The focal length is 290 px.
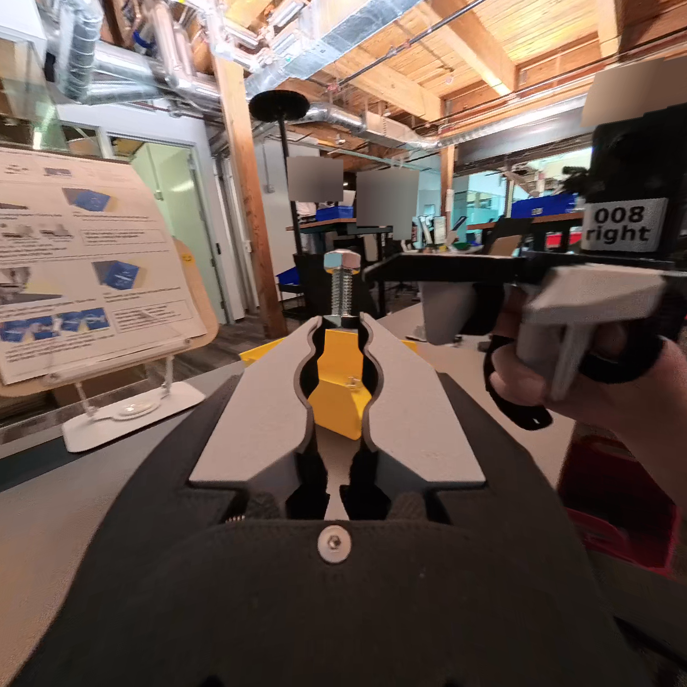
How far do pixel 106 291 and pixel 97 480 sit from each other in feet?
1.00

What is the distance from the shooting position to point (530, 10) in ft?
11.42

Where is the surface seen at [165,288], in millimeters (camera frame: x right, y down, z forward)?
(-347, -107, 562)

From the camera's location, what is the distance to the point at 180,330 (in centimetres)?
56.3

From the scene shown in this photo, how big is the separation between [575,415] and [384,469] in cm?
19.6

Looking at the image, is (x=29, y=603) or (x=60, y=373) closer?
(x=29, y=603)

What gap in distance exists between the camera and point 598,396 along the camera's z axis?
182 mm

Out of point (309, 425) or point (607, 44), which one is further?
point (607, 44)

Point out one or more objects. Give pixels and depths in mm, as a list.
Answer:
- nut (340,319): 132 mm
- yellow bin (335,401): 436 mm
- stand (136,409): 578 mm
- silver bolt (341,293): 134 mm

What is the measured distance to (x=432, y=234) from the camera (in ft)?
12.03

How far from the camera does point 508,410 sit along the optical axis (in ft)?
0.65

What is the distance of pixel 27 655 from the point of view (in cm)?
23.0

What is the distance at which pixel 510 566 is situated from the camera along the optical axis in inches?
1.86

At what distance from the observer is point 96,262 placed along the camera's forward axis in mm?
498

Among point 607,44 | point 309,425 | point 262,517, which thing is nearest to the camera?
point 262,517

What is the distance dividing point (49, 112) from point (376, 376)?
3354 millimetres

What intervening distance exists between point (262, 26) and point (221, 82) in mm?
669

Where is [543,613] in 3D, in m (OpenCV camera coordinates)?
(0.030, 0.040, 0.043)
